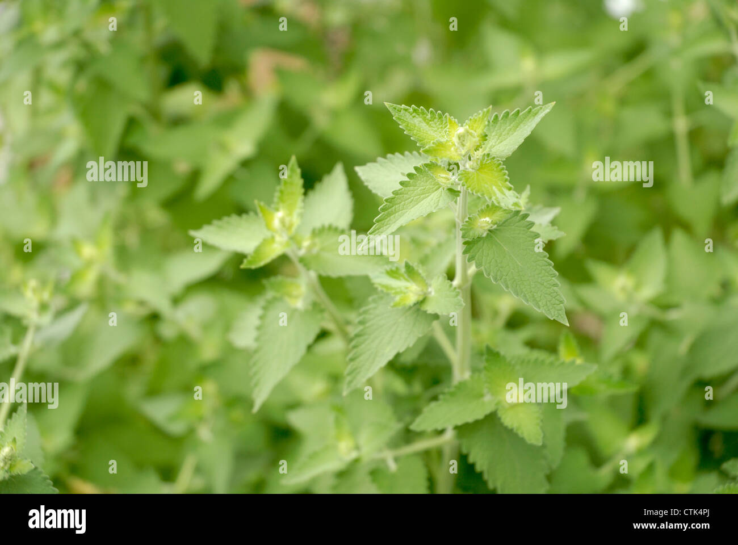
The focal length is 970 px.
Measured end to end, the leaf pair seen at (418, 289) is approximately 40 mm.
Seen from the camera, the plant stem seen at (465, 296) lies at a depth of 422 mm.
The distance from the camera to the leaf pair seen at (418, 289) is 412 mm.
